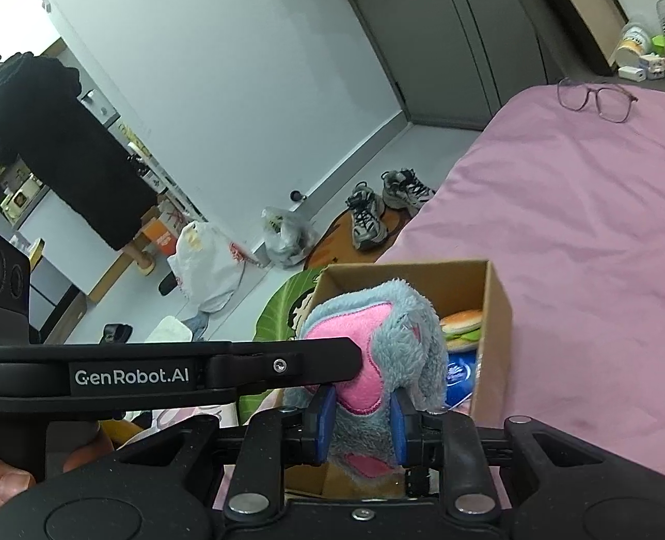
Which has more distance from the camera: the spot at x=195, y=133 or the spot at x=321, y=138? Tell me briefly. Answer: My answer is the spot at x=321, y=138.
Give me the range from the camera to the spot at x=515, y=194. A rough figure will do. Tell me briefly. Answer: Maybe 42 cm.
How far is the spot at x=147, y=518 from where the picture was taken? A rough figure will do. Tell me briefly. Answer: Roughly 5 cm from the viewpoint.
